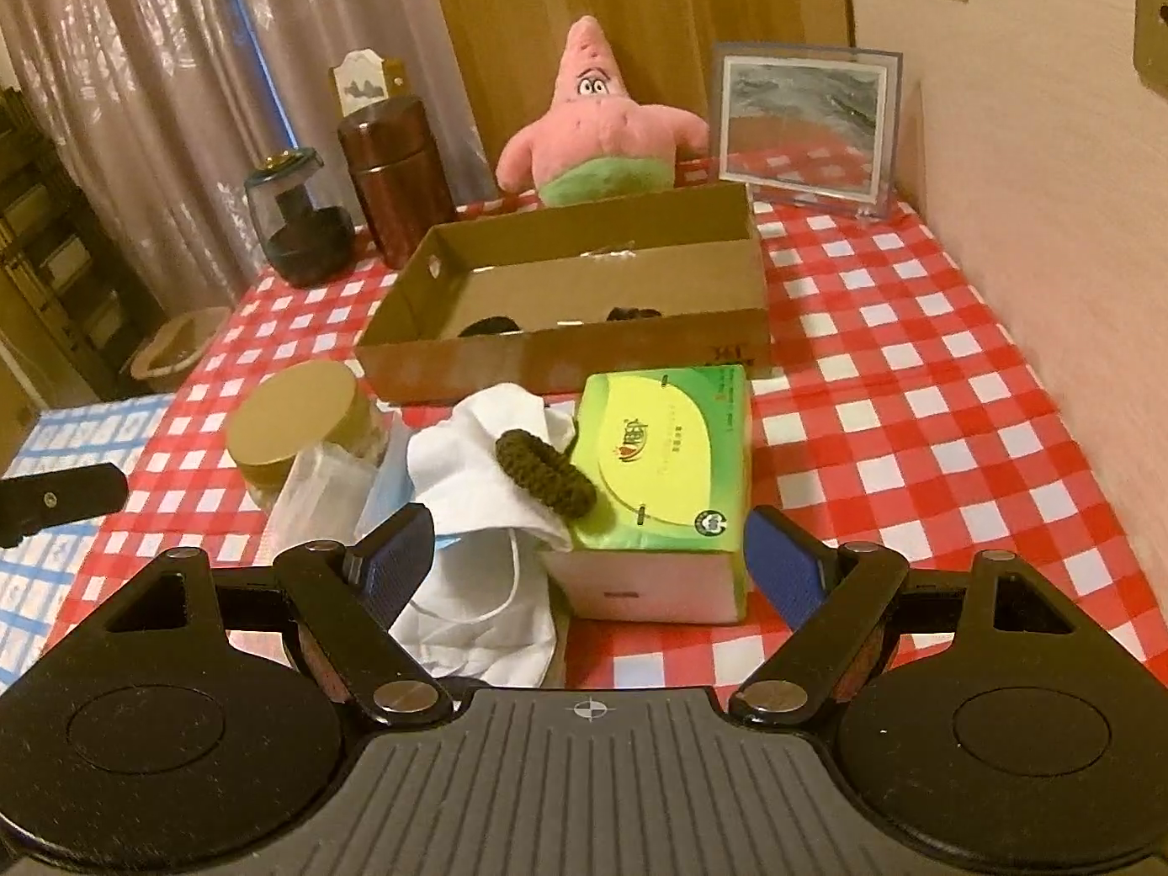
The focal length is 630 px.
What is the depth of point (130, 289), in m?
1.78
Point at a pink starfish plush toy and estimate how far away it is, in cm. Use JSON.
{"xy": [597, 145], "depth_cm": 58.6}
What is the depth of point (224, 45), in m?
1.25
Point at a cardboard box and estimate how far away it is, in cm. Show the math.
Position in the image: (682, 254)
Opposite edges: (371, 319), (764, 274)
Size in the image = sqrt((764 - 371)^2 + (319 - 274)^2) = 396 px
Real size ≈ 33.6 cm
Distance = focal length * real size / size in the image = 630 * 33.6 / 396 = 53.5 cm
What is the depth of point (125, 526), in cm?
43.4
